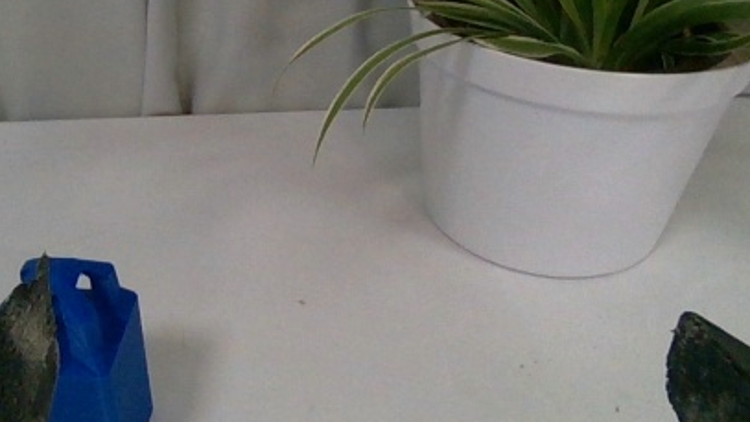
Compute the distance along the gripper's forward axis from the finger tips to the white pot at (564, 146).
23.0 centimetres
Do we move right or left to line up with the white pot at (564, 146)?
right
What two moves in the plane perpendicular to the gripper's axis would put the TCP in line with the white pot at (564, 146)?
right by 12.2 centimetres; down by 9.7 centimetres
